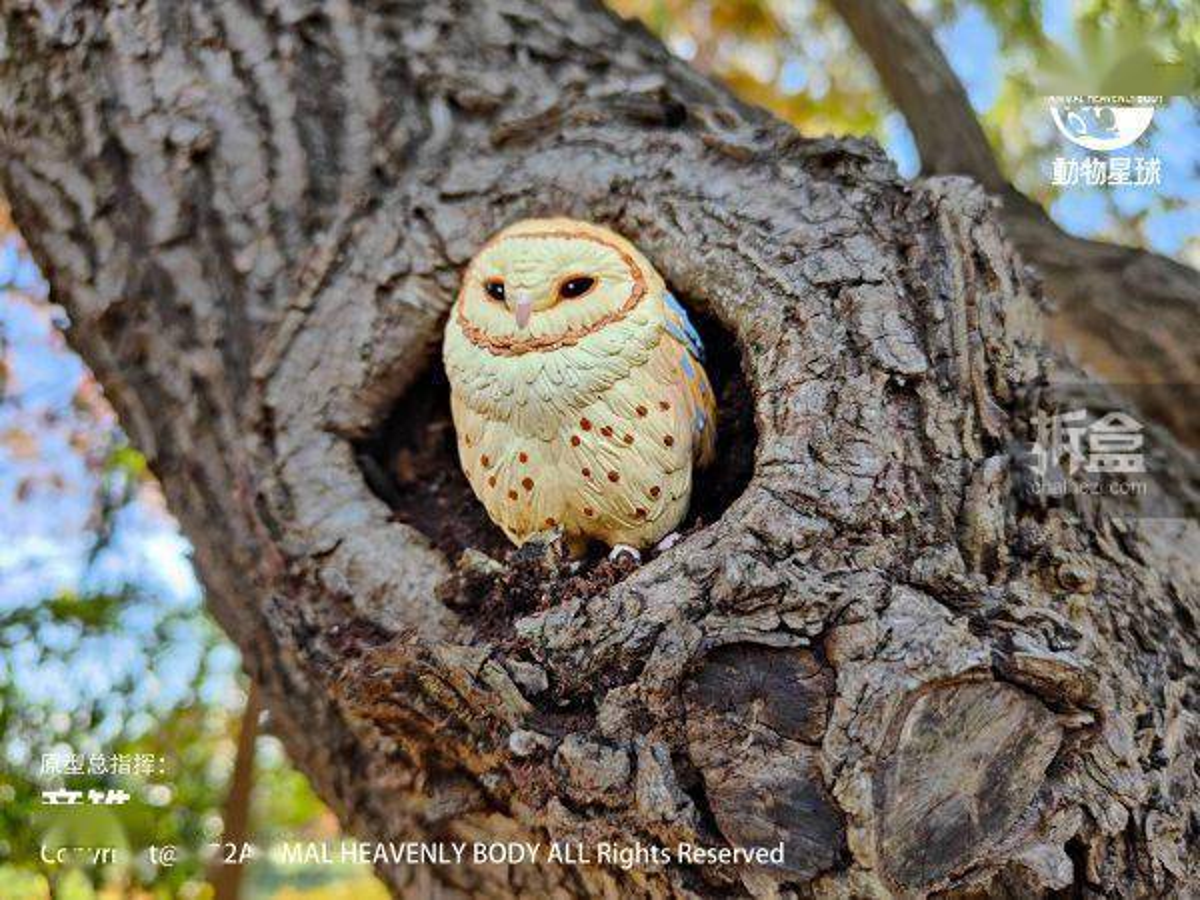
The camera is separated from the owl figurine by 36cm.
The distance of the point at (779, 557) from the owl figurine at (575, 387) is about 6cm.
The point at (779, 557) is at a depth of 33cm.
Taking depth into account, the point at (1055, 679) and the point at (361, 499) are 16cm apart.
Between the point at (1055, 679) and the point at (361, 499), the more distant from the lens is the point at (361, 499).
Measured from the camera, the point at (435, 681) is 34cm away.
